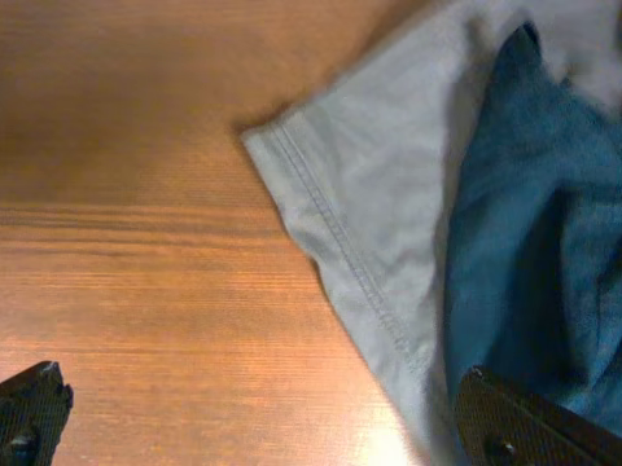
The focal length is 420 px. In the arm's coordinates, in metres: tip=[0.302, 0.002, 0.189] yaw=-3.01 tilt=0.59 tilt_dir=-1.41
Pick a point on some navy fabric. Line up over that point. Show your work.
Navy fabric: pixel (563, 266)
Where the gripper would land: (268, 329)
Gap right in the image ≈ 0.177 m
Gap up in the image ≈ 0.040 m
Image right, in the arm's axes = (cos(yaw), sin(yaw)) = (cos(-3.01), sin(-3.01)) = (-0.991, -0.131)
Image up, in the arm's axes = (-sin(yaw), cos(yaw)) = (0.131, -0.991)
Move = gap right × image right + gap up × image up = 0.177 × (-0.991, -0.131) + 0.040 × (0.131, -0.991) = (-0.170, -0.063) m
Goal = tip + move = (0.302, 0.002) + (-0.170, -0.063) = (0.132, -0.061) m
Length of the move = √((-0.170)² + (-0.063)²) = 0.181 m
Lined up before the move (within 0.02 m)? 0.181 ≥ 0.02, so no
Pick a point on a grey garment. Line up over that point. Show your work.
Grey garment: pixel (358, 155)
Where the gripper would land: (268, 329)
Gap right in the image ≈ 0.064 m
Gap up in the image ≈ 0.122 m
Image right, in the arm's axes = (cos(yaw), sin(yaw)) = (cos(-3.01), sin(-3.01)) = (-0.991, -0.131)
Image up, in the arm's axes = (-sin(yaw), cos(yaw)) = (0.131, -0.991)
Move = gap right × image right + gap up × image up = 0.064 × (-0.991, -0.131) + 0.122 × (0.131, -0.991) = (-0.047, -0.129) m
Goal = tip + move = (0.302, 0.002) + (-0.047, -0.129) = (0.255, -0.127) m
Length of the move = √((-0.047)² + (-0.129)²) = 0.137 m
Lined up before the move (within 0.02 m)? 0.137 ≥ 0.02, so no
